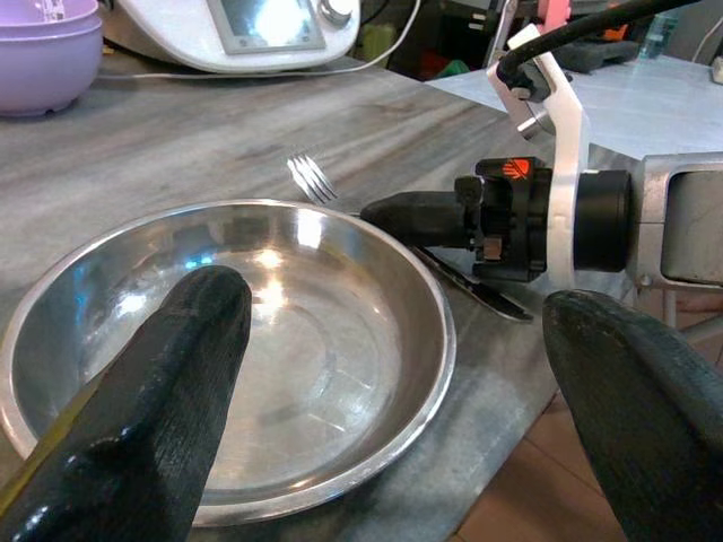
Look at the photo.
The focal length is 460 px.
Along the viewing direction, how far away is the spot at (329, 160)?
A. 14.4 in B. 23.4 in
A.
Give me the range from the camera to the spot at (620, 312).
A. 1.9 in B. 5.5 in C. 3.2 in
C.
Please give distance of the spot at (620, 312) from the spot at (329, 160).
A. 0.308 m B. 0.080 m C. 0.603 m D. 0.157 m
A.
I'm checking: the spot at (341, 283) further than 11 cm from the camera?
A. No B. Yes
B.
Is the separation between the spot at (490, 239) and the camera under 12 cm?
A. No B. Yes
A.
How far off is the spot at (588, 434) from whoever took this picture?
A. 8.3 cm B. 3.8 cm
A.
